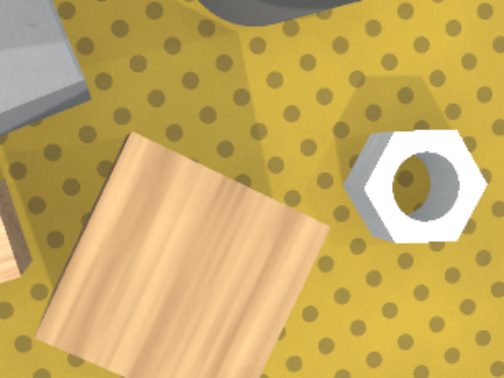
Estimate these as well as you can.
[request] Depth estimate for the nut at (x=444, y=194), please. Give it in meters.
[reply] roughly 0.204 m
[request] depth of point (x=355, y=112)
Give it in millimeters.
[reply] roughly 206 mm
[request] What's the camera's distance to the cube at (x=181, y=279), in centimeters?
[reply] roughly 14.6 cm
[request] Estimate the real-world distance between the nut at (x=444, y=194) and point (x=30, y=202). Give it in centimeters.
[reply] roughly 12.4 cm
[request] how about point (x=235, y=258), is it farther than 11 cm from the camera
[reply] yes
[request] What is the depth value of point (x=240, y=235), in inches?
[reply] roughly 5.8 in
